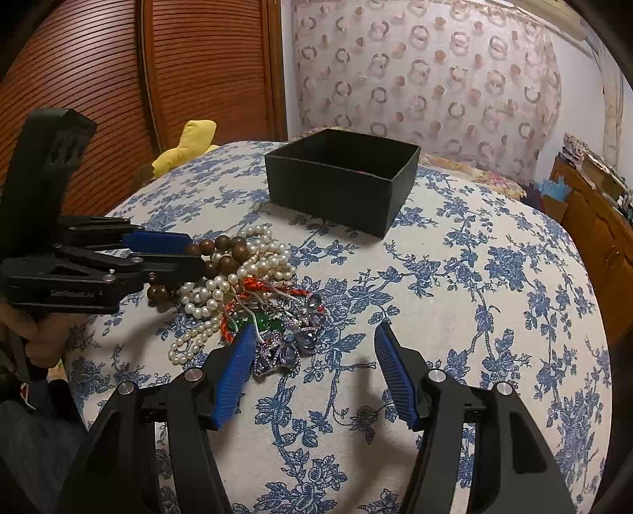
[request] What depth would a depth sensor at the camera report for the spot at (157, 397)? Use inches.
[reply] roughly 2.5 inches
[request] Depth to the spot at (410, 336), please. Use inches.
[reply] roughly 5.6 inches
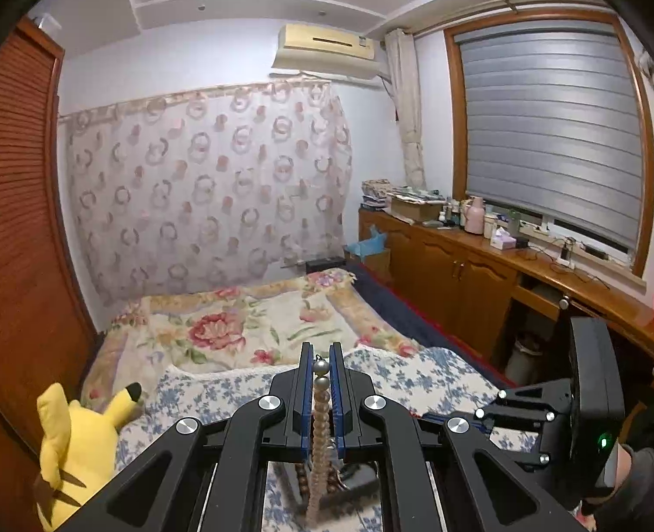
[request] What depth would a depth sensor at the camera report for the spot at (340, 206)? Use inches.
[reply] roughly 88.8 inches
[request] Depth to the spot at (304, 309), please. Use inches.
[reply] roughly 48.6 inches
